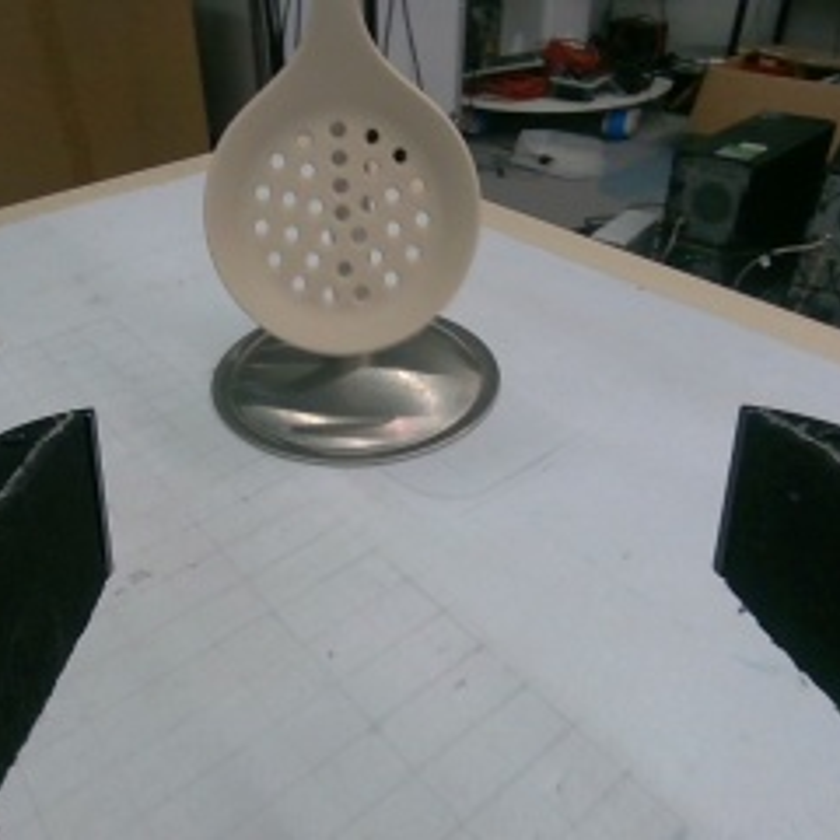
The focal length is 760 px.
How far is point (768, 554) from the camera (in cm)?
8.9
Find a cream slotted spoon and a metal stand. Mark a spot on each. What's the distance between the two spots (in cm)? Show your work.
Cream slotted spoon: at (341, 190), depth ≈ 33.3 cm
Metal stand: at (362, 411), depth ≈ 36.1 cm
Difference in the image plane ≈ 9.7 cm
Depth difference = 36.1 − 33.3 = 2.8 cm
Total distance = √(difference in the image plane² + depth difference²) = √(9.7² + 2.8²) = 10.1 cm
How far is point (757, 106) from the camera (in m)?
2.30
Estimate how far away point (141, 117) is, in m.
1.94
